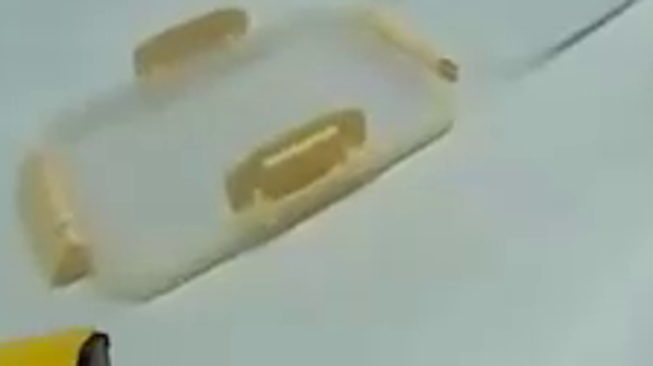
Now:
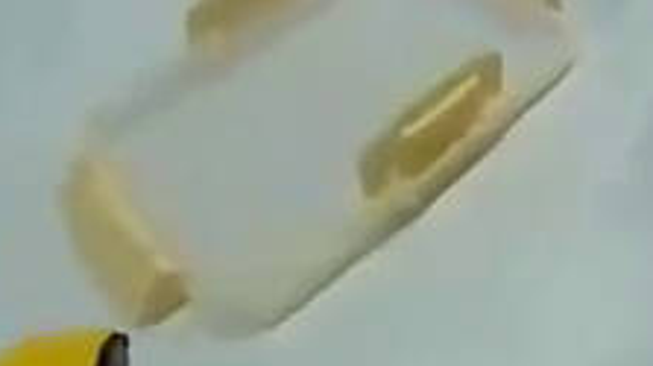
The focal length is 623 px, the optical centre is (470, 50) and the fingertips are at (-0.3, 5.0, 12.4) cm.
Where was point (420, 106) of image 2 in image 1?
[280, 144]
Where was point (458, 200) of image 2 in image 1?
[320, 226]
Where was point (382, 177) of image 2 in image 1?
[246, 196]
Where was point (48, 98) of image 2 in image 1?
[21, 103]
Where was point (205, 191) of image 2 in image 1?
[123, 192]
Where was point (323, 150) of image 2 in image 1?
[219, 172]
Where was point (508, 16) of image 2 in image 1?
[403, 81]
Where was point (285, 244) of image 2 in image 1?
[172, 239]
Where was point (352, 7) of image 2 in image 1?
[278, 60]
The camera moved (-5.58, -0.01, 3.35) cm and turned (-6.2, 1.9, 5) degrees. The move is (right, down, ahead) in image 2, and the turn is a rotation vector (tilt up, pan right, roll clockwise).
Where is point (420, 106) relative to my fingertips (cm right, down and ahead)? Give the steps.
Match in image 1: (280, 144)
Lens distortion: small
With the camera's turn undone = (280, 144) rotated by (6.2, -1.9, -5) degrees = (266, 94)
Disparity in x = 266 − 420 = -154 px
Pixels from centre = 266 − 470 = -204 px
Depth = (focal length × move right − pixels from centre × move ahead) / disparity = (623 × (-5.58) − (-204) × 3.35) / (-154) = (-3476.34 − (-683.4)) / (-154) = -2792.94 / (-154) = 18.1 cm
Right of the camera = (x − centre x) × depth / focal length = (420 − 470) × 18.1 / 623 = -1.5 cm
Down from the camera = (y − centre y) × depth / focal length = (106 − 50) × 18.1 / 623 = 1.6 cm
Offset = (right, down, depth) − fingertips = (-1.5, 1.6, 18.1) − (-0.3, 5.0, 12.4) = (-1.2, -3.4, 5.7) cm
Between the fingers? no
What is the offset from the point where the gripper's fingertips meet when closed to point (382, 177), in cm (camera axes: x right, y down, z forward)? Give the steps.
Match in image 1: (246, 196)
Lens distortion: too large to triangulate
Depth ≈ 17.4 cm
Right of the camera = (x − centre x) × depth / focal length = (382 − 470) × 17.4 / 623 = -2.5 cm
Down from the camera = (y − centre y) × depth / focal length = (177 − 50) × 17.4 / 623 = 3.5 cm
Offset = (right, down, depth) − fingertips = (-2.5, 3.5, 17.4) − (-0.3, 5.0, 12.4) = (-2.2, -1.5, 5.0) cm
Between the fingers? no
